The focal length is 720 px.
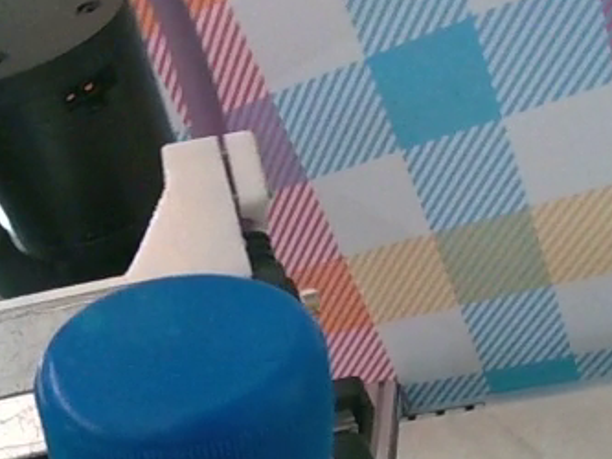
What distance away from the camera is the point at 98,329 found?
0.234 feet

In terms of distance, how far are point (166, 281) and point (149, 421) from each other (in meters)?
0.02

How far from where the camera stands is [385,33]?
23.51 inches

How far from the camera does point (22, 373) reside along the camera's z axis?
100mm

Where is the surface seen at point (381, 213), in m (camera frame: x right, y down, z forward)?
(0.068, -0.013, 0.677)

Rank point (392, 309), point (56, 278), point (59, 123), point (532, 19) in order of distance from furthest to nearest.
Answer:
point (392, 309), point (532, 19), point (56, 278), point (59, 123)

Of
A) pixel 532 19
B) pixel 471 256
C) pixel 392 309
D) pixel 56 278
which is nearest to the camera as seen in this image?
pixel 56 278

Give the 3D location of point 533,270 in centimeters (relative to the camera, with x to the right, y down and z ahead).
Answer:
(20.8, 3.9, 68.5)

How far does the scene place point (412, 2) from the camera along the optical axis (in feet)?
1.91

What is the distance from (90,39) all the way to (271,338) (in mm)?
118

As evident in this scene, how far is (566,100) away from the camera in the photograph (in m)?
0.60

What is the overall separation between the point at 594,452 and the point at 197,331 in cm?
61.1

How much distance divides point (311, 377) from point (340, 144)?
1.931ft

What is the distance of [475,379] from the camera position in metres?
0.76

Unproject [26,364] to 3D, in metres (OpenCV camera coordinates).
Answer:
(-0.041, 0.020, 0.100)

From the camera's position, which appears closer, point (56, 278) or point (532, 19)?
point (56, 278)

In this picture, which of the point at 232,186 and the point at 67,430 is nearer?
the point at 67,430

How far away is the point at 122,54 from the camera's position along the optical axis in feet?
0.57

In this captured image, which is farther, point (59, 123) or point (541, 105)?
point (541, 105)

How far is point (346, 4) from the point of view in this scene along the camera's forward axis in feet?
1.94

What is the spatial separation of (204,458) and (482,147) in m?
0.60

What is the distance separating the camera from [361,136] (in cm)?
64.2

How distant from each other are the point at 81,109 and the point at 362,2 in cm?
45.7
